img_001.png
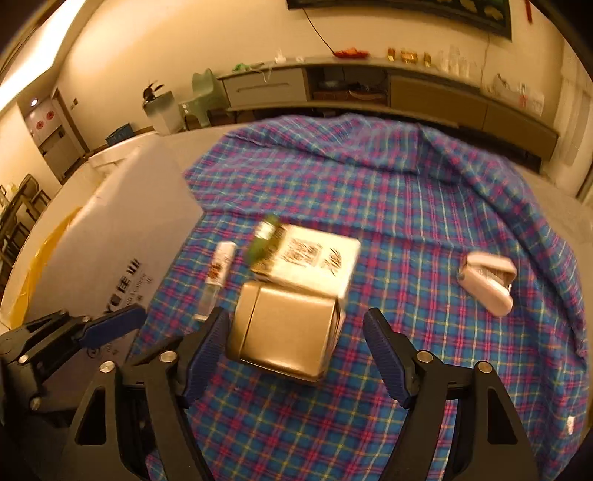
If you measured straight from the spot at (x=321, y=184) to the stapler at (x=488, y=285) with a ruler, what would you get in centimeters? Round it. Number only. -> 20
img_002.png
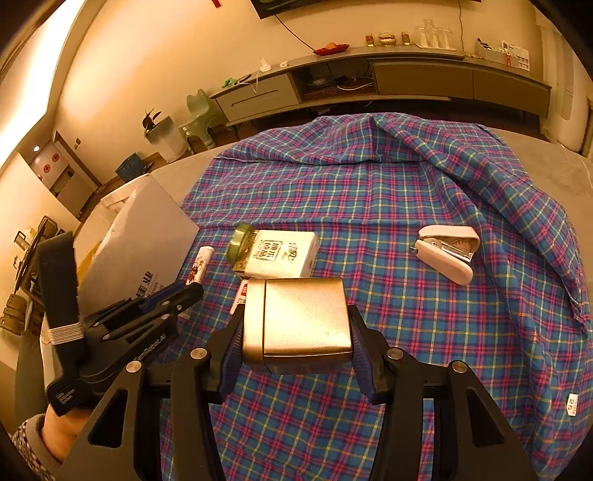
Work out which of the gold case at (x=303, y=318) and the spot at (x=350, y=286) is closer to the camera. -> gold case at (x=303, y=318)
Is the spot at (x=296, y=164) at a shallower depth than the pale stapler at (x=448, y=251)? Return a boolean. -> false
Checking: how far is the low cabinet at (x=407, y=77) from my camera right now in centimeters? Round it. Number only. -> 83
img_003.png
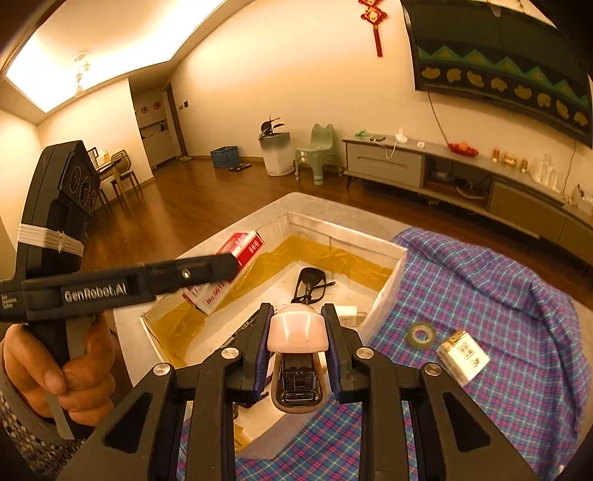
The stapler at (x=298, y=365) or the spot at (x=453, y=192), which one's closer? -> stapler at (x=298, y=365)
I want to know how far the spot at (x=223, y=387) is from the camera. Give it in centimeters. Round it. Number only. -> 6
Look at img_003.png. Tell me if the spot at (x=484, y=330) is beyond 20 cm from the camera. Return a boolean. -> true
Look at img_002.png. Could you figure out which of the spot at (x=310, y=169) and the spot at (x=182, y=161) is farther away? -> spot at (x=182, y=161)
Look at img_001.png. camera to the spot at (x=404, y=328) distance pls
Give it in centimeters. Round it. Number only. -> 15
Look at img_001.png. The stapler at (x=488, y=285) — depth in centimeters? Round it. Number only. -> 13
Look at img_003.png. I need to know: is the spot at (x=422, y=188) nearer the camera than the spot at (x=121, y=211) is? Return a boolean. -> true
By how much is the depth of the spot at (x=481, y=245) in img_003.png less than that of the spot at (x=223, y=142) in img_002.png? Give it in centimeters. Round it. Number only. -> 66
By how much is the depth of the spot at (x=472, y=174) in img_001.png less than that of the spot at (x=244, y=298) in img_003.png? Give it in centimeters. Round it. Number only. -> 21
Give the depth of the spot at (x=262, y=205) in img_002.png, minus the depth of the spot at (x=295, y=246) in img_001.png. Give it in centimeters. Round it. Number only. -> 12
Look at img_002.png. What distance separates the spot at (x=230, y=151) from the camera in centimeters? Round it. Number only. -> 38
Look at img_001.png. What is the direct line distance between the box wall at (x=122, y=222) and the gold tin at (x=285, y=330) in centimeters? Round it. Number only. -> 16
